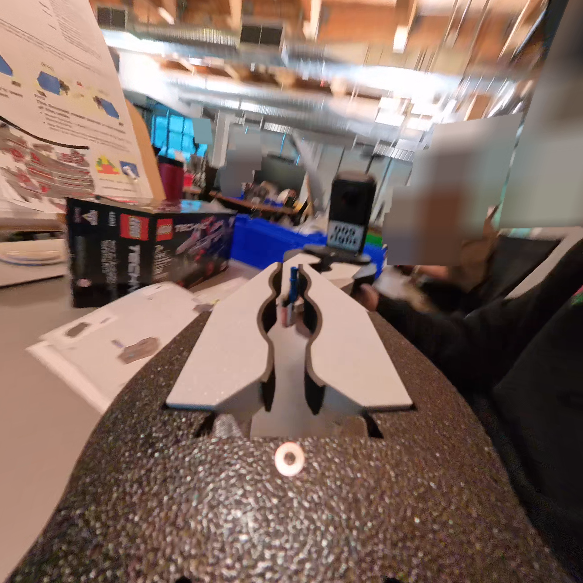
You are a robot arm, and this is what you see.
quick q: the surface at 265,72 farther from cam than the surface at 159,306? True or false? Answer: True.
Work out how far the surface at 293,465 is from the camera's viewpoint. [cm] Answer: ~5 cm.
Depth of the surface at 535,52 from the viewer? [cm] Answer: ~268 cm.
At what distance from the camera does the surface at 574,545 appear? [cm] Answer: ~16 cm.
